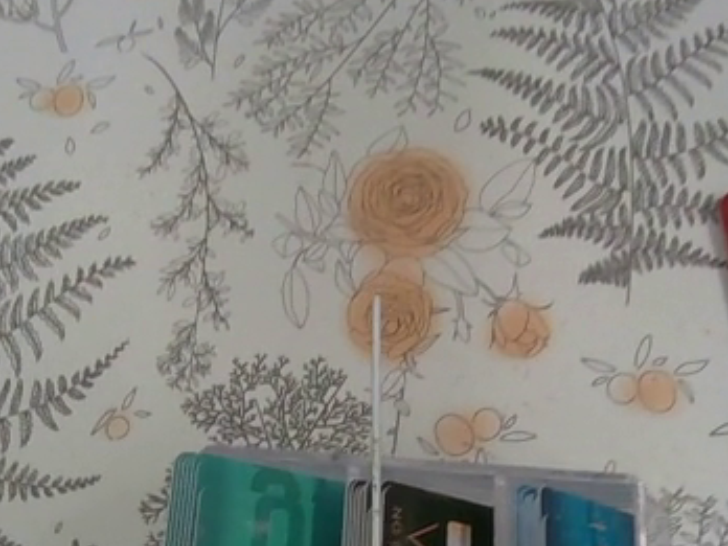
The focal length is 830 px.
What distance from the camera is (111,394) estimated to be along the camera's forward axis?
25.3 centimetres

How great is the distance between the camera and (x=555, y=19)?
30.3 centimetres

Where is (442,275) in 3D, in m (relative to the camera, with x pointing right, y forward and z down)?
(0.025, 0.263, 0.001)

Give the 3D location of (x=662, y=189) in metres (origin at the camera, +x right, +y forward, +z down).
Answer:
(0.097, 0.271, -0.027)

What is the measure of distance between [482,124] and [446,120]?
0.012 m

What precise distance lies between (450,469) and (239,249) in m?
0.117

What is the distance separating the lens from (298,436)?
9.58 inches

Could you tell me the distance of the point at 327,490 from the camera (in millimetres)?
185

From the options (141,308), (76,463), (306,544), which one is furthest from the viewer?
(141,308)

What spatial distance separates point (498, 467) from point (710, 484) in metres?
0.082

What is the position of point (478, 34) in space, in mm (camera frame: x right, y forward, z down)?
(41, 303, -84)

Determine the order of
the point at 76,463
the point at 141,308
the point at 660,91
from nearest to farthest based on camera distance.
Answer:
1. the point at 76,463
2. the point at 141,308
3. the point at 660,91

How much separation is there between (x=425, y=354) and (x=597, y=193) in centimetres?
7.9

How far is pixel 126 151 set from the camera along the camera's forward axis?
0.291m

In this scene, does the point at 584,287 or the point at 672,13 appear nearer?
the point at 584,287

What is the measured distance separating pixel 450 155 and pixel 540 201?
0.111ft

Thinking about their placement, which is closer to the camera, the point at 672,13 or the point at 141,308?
the point at 141,308

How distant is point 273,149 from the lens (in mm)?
287

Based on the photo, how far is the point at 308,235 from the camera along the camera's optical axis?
10.72 inches

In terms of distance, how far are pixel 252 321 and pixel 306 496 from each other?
0.290ft

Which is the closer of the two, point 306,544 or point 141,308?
point 306,544

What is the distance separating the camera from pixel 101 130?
11.64 inches

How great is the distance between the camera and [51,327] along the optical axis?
264 mm
